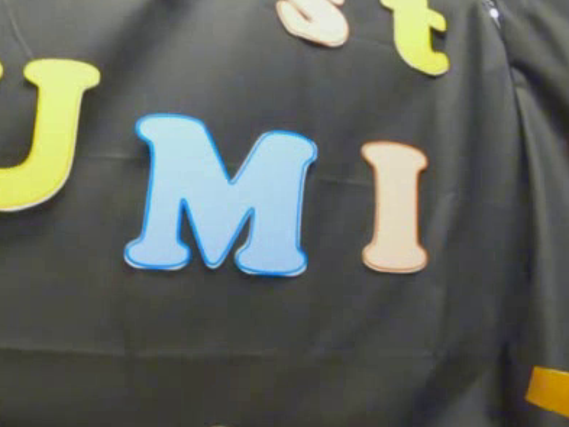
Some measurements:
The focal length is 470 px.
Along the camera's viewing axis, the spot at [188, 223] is 85.5 cm out.
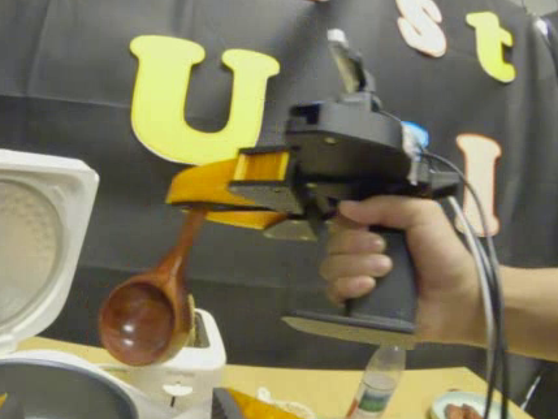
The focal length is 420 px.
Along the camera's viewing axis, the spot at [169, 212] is 92.5 cm out.
